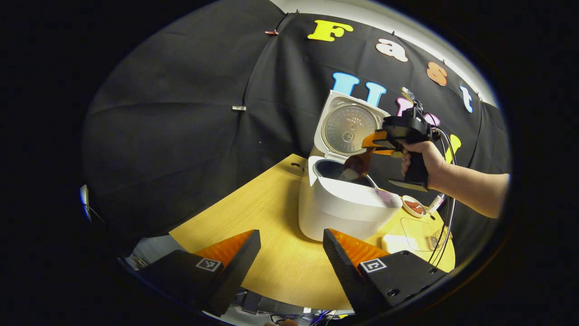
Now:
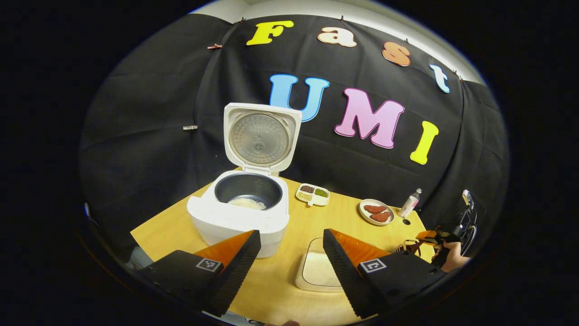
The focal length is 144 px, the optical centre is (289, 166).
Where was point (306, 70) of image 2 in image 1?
[367, 75]
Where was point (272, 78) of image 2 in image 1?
[335, 75]
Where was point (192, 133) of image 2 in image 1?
[240, 114]
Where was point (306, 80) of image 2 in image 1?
[367, 84]
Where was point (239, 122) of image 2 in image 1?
[338, 111]
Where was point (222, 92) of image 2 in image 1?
[278, 78]
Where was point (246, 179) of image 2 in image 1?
[330, 166]
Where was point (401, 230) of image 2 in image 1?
[430, 223]
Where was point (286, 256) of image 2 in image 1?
[368, 240]
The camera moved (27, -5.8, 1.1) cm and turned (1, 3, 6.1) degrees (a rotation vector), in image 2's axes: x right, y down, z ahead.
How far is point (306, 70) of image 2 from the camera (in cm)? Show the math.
Match in image 1: (367, 75)
Lens distortion: too large to triangulate
Depth ≈ 62.0 cm
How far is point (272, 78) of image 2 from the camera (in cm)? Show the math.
Match in image 1: (335, 75)
Lens distortion: too large to triangulate
Depth ≈ 67.7 cm
